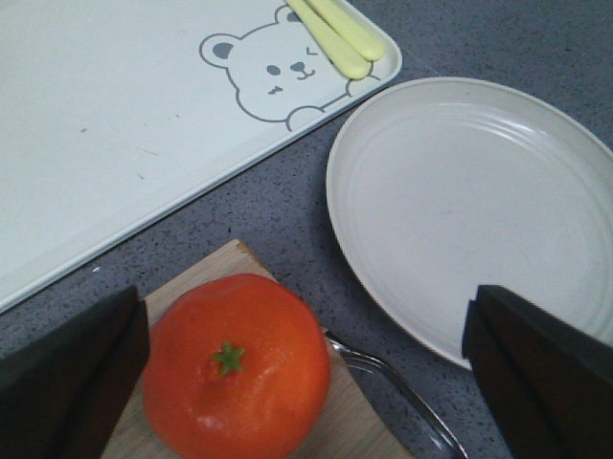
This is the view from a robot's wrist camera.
Operator: quick check: the wooden cutting board seen at [348, 430] left or right of the tool tip
Robot: right
Operator: Quick one: depth of the wooden cutting board seen at [348, 430] (cm)? Number only.
Robot: 20.5
Operator: How big a vertical shift, in the gripper's own frame, aims the gripper at the wooden cutting board seen at [348, 430] (cm)? Number only. Count down as positive.
Robot: 8.9
